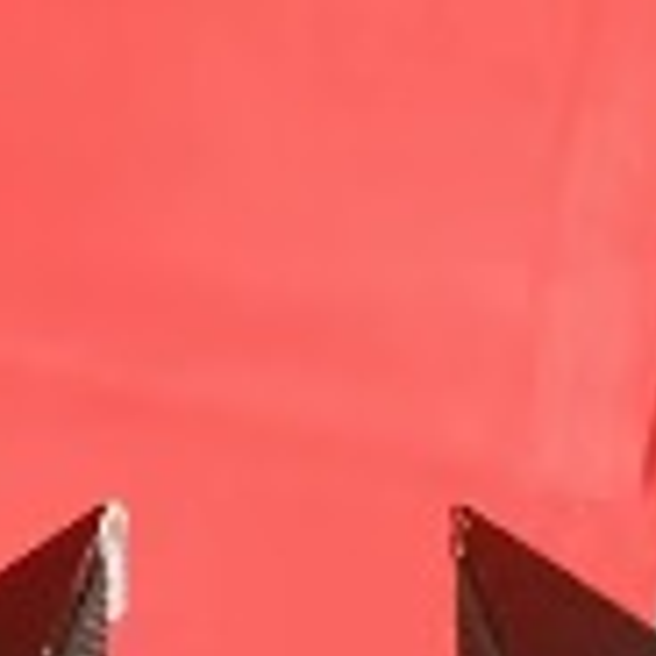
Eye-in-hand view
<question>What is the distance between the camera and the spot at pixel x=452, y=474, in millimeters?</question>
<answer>Relative to the camera, the spot at pixel x=452, y=474 sits at a depth of 311 millimeters.</answer>
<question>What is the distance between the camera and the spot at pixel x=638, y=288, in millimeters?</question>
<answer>Relative to the camera, the spot at pixel x=638, y=288 sits at a depth of 298 millimeters.</answer>
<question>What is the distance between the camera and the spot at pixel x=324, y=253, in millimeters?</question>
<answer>Relative to the camera, the spot at pixel x=324, y=253 sits at a depth of 303 millimeters.</answer>
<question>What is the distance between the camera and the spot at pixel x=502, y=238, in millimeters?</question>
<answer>Relative to the camera, the spot at pixel x=502, y=238 sits at a depth of 299 millimeters.</answer>
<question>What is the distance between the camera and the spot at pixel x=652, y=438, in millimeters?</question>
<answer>Relative to the camera, the spot at pixel x=652, y=438 sits at a depth of 306 millimeters.</answer>
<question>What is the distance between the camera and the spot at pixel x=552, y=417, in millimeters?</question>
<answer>Relative to the camera, the spot at pixel x=552, y=417 sits at a depth of 306 millimeters.</answer>
